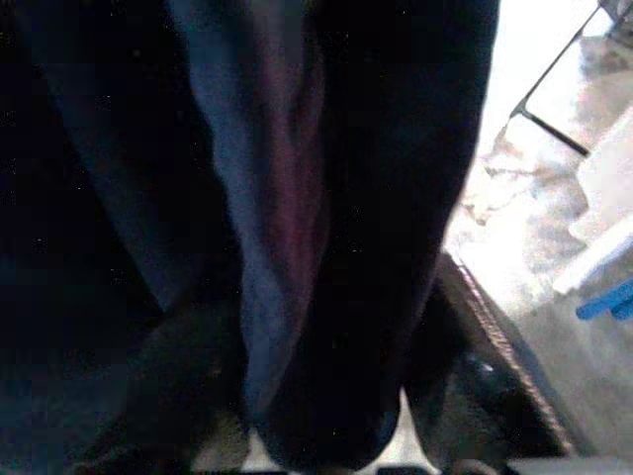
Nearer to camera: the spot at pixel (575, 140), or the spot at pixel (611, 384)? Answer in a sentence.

Looking at the spot at pixel (575, 140) and the spot at pixel (611, 384), the camera sits closer to the spot at pixel (611, 384).

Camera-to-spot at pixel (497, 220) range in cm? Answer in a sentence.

Seen from the camera, the spot at pixel (497, 220) lies at a depth of 97.2 cm.

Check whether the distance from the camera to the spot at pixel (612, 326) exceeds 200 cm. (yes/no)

No.

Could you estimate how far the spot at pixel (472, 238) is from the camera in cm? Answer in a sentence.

Seen from the camera, the spot at pixel (472, 238) lies at a depth of 93.3 cm.

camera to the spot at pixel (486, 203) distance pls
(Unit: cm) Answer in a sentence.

The spot at pixel (486, 203) has a depth from the camera of 99.3 cm.

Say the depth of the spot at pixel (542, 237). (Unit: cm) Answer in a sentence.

The distance between the lens and the spot at pixel (542, 237) is 96.3 cm.

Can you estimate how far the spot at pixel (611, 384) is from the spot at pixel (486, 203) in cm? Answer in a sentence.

The segment joining the spot at pixel (486, 203) and the spot at pixel (611, 384) has a length of 45.5 cm.

